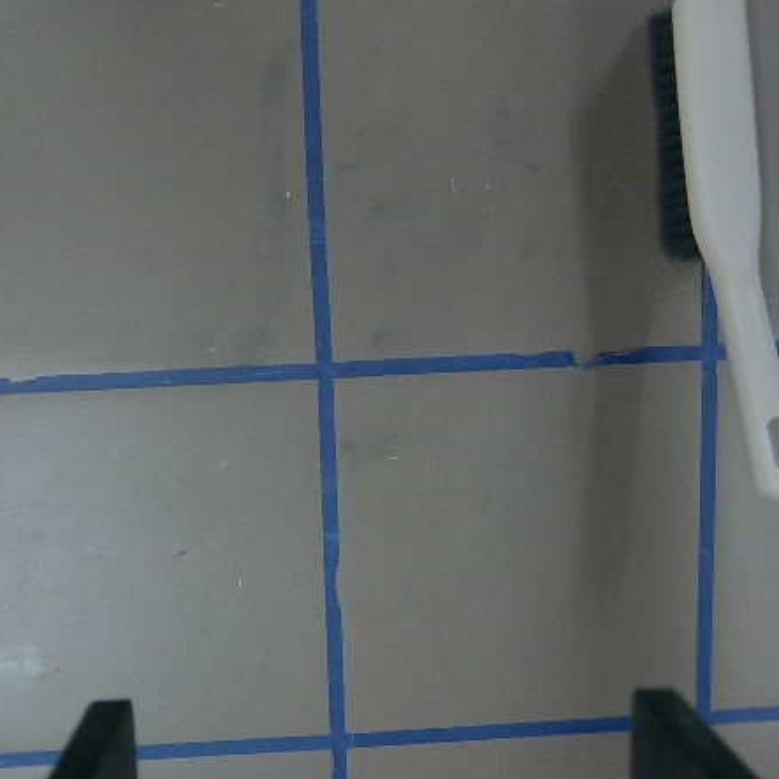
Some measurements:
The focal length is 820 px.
in-plane offset from the gripper's centerline to the handle: 9 inches to the right and 3 inches up
the handle approach depth from the fingertips: 11 inches
